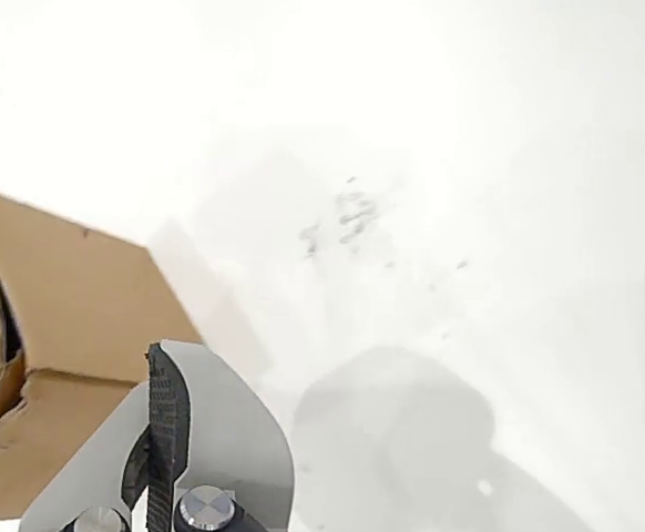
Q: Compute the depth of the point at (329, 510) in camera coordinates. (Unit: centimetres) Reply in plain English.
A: Looking through the camera, the point at (329, 510) is about 14.7 cm away.
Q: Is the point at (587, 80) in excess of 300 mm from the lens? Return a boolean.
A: False
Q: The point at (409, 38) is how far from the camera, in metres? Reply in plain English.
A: The point at (409, 38) lies at roughly 0.175 m from the camera.
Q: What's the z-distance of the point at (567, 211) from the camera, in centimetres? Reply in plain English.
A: From where the picture was taken, the point at (567, 211) is about 14.1 cm away.
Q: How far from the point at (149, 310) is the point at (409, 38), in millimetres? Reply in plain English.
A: The Euclidean distance from the point at (409, 38) to the point at (149, 310) measures 113 mm.
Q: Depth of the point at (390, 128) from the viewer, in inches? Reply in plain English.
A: The distance from the camera to the point at (390, 128) is 6.7 in.
